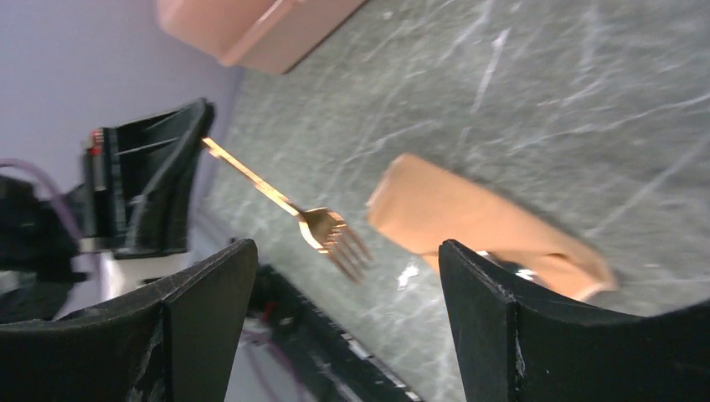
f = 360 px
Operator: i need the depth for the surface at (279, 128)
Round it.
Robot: I'd say 65 cm.
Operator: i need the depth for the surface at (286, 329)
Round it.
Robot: I'd say 58 cm.
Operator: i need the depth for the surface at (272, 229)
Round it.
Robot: I'd say 64 cm.
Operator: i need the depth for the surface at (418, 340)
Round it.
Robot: I'd say 44 cm.
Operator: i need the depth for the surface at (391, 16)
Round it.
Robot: I'd say 51 cm.
